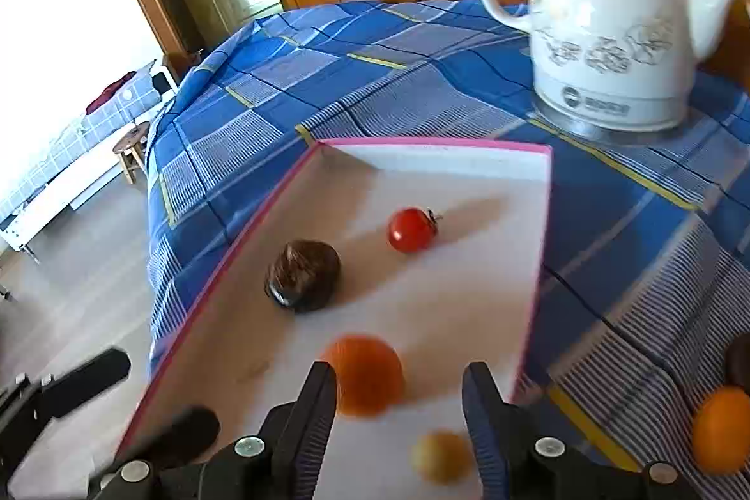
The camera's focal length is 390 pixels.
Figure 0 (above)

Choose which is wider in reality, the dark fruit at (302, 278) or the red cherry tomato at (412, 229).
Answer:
dark fruit
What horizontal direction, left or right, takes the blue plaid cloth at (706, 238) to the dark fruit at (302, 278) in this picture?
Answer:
left
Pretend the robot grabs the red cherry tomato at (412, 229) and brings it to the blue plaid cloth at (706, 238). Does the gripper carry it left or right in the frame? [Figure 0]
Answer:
right
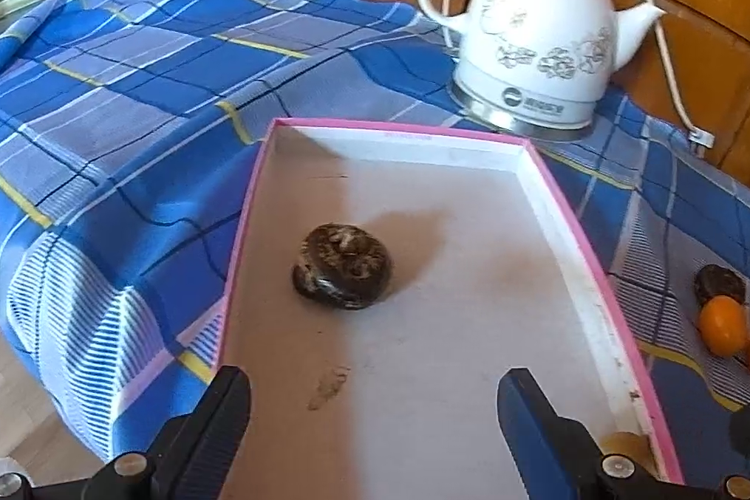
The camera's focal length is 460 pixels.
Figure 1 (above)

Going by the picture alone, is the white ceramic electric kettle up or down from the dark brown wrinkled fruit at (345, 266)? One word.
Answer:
up
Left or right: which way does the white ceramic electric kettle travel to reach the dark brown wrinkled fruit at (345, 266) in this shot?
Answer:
left
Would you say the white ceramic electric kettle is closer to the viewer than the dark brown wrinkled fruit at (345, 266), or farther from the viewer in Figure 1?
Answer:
farther
